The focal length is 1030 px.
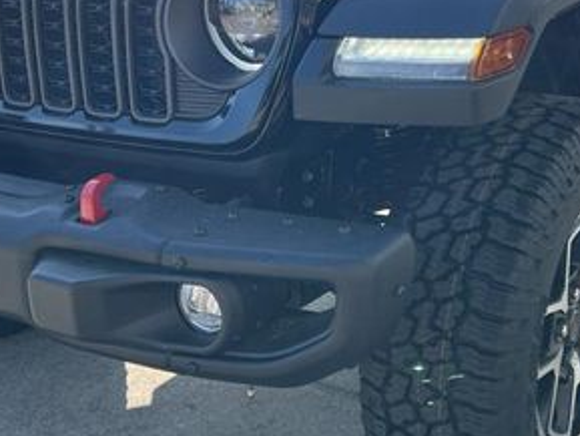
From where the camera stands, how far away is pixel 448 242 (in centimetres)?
186

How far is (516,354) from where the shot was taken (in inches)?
74.2

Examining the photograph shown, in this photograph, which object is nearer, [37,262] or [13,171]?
[37,262]

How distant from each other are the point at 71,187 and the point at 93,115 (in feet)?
0.56

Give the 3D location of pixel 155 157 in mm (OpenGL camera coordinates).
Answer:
(-266, 120, -2040)

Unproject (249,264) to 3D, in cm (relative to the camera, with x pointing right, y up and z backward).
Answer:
(-7, -8, -172)

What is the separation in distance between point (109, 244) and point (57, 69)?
54cm

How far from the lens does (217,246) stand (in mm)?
1747

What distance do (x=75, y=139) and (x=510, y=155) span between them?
2.93 feet

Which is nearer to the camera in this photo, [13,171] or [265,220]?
[265,220]

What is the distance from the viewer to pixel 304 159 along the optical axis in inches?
78.8

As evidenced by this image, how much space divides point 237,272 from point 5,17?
91cm

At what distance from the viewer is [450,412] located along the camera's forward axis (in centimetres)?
191

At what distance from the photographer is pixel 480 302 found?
186 centimetres

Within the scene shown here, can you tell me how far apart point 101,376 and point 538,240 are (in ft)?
5.51

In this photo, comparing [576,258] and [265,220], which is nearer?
[265,220]

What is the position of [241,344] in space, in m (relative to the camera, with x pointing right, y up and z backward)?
(-0.09, -0.22, -1.86)

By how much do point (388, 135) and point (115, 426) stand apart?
1273mm

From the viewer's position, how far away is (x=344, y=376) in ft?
10.2

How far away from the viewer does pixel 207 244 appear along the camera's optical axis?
1.75 m

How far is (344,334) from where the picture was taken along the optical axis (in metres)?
1.72
